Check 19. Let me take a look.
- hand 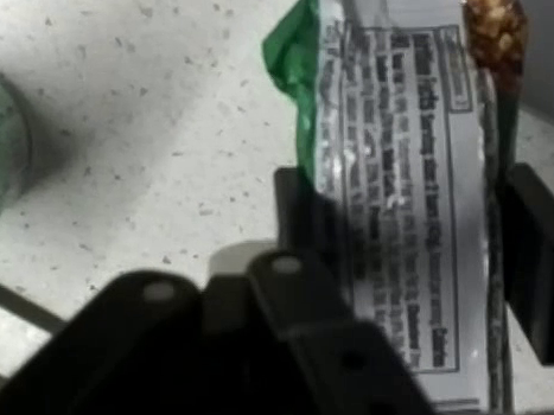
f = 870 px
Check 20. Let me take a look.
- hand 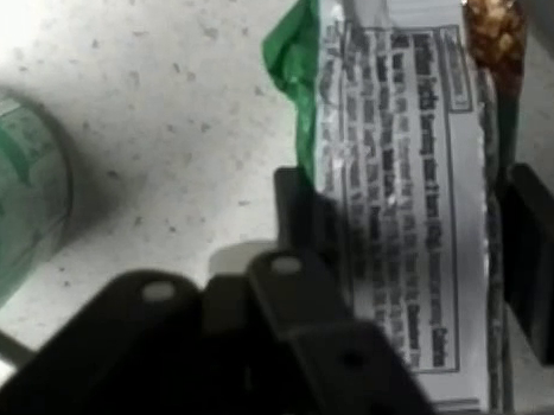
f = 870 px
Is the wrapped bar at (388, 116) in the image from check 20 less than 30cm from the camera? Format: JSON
{"answer": true}
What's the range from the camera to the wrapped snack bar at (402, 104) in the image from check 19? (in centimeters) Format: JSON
{"answer_cm": 15.6}
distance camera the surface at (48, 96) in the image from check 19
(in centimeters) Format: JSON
{"answer_cm": 27.3}
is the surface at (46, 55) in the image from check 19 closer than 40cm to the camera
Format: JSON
{"answer": true}
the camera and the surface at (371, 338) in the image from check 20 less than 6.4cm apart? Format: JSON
{"answer": false}
